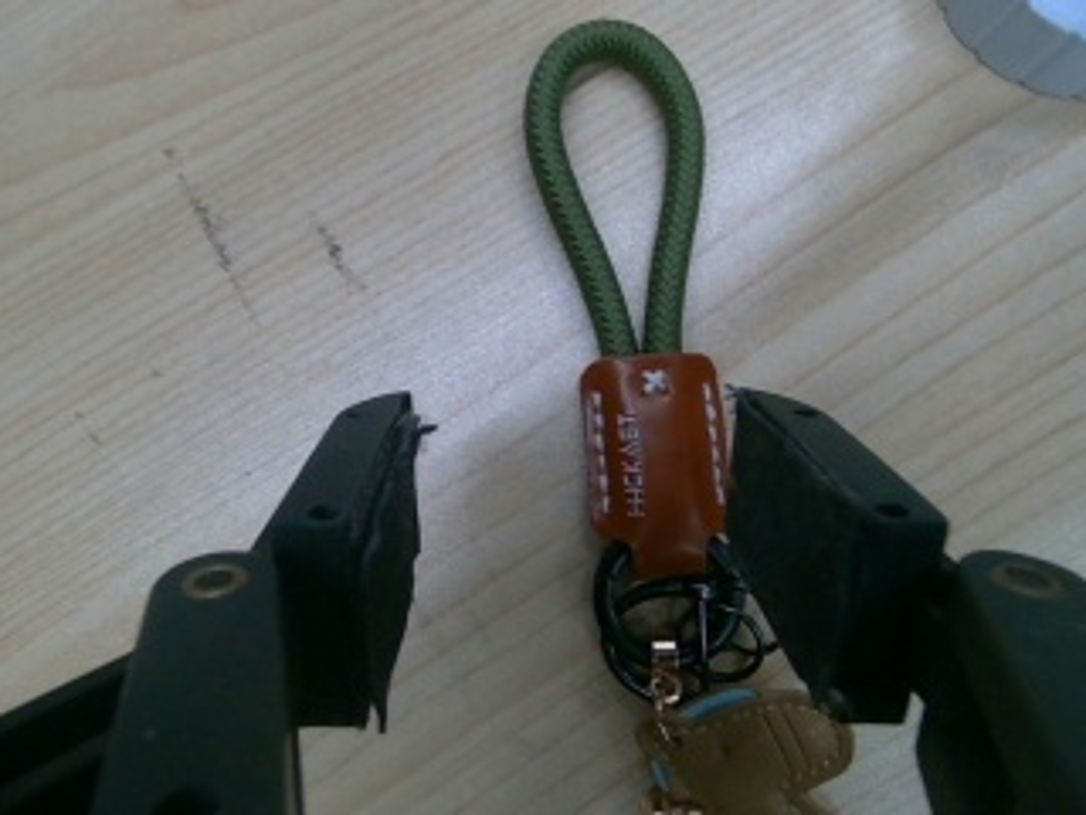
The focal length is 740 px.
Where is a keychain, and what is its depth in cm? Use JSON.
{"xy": [741, 745], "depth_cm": 12.5}
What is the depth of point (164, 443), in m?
0.149
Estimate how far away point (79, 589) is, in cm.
15.0
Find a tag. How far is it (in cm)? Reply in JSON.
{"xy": [656, 449], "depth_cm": 12.8}
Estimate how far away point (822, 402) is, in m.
0.138
